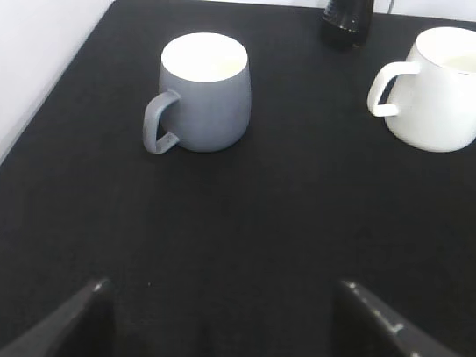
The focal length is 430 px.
Please report the left/right offset of the white cup seen at (444, 87) from the gripper. (in centimeters) Leave out the unit. Positive means right.
19.5

Homework: in the wrist camera image, how far above or below the gripper axis is the white cup seen at (444, 87), in centimeters? Leave out the unit. Count down as positive.
-2.9

How far does the camera sit from the white cup seen at (444, 87), in centimeters? Leave out the unit.
37.4

